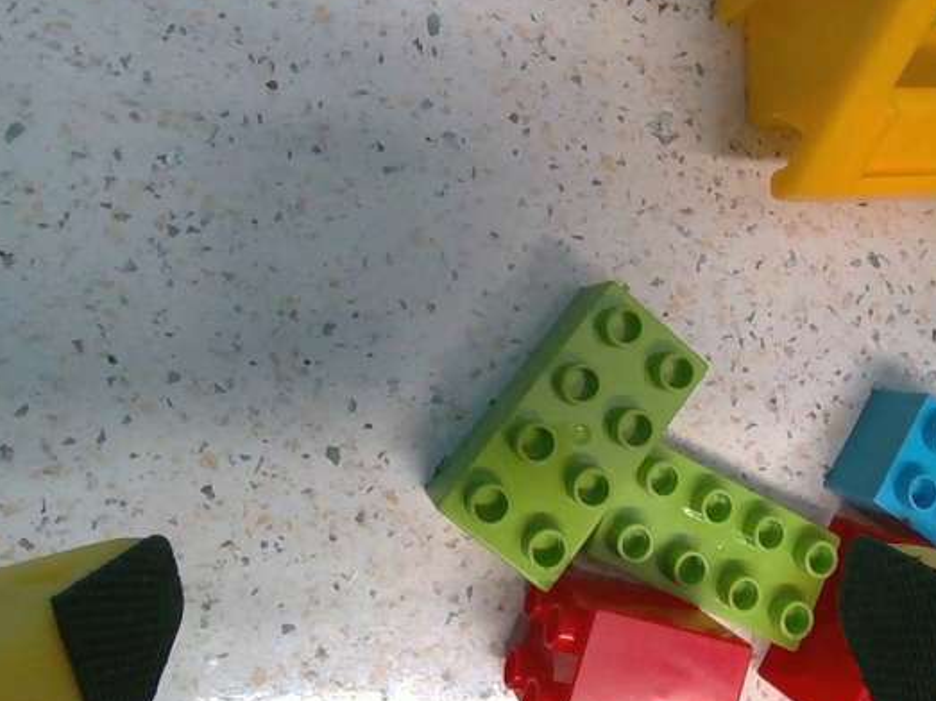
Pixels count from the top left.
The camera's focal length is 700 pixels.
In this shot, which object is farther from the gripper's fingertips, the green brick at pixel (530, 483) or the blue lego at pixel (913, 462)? blue lego
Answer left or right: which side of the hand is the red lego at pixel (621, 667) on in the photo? right
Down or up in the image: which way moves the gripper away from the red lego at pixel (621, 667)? up
